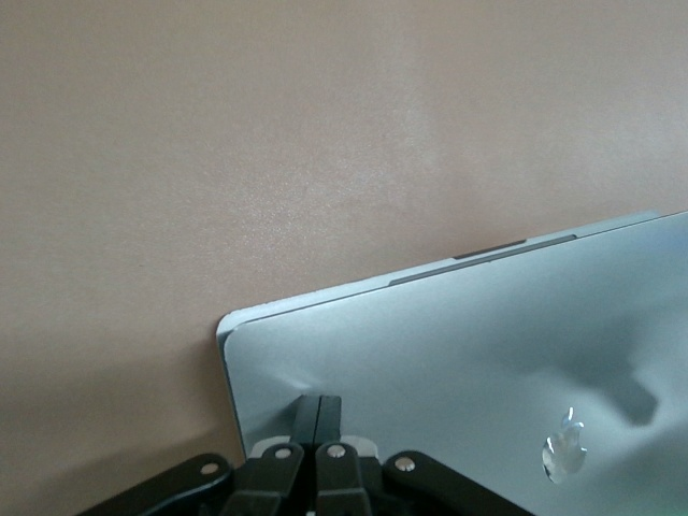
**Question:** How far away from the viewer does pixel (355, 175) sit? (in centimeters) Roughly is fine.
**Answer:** Roughly 21 cm from the viewpoint.

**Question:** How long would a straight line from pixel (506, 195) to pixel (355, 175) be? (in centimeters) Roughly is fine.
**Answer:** The distance is about 10 cm.

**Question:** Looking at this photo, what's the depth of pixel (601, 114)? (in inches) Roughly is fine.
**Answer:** It's roughly 11 in from the lens.

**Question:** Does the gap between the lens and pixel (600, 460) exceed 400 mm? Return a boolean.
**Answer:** False

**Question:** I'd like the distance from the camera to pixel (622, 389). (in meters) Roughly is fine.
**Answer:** The depth is 0.25 m.

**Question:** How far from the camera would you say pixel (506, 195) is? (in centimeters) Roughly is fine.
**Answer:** About 24 cm.

